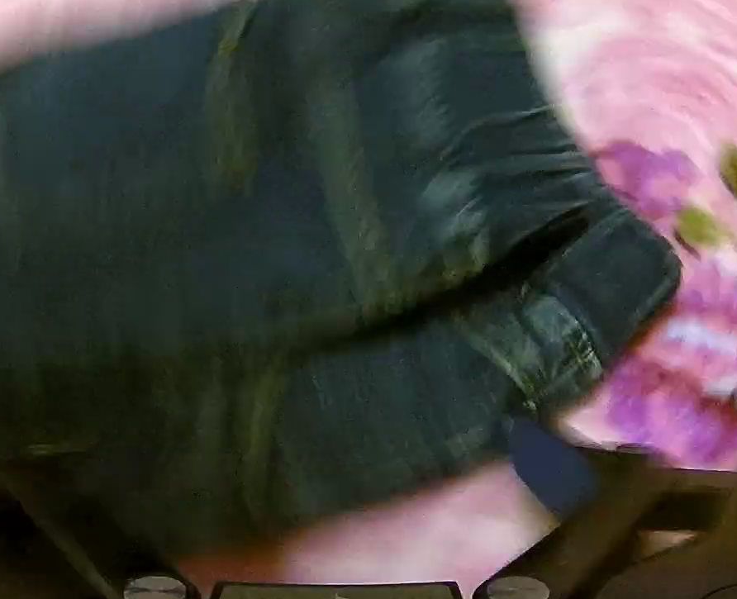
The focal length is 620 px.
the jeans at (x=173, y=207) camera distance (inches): 9.5
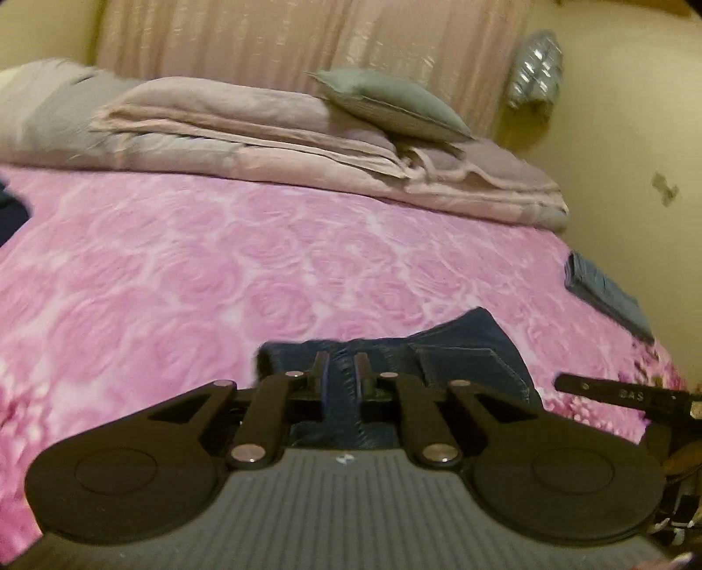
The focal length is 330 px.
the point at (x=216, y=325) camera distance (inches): 12.7
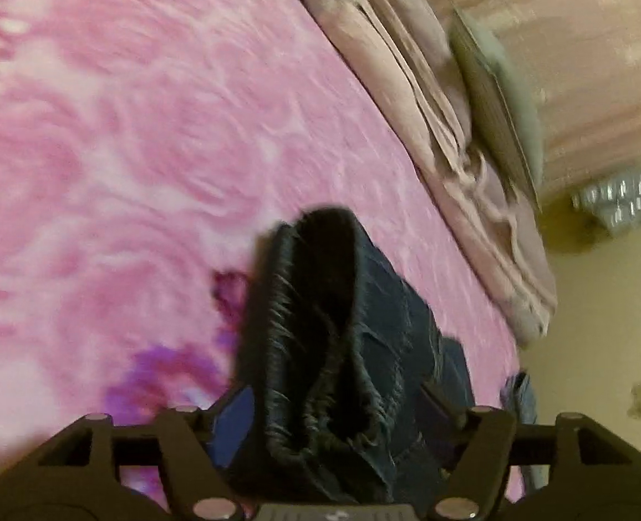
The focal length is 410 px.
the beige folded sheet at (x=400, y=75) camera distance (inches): 26.8
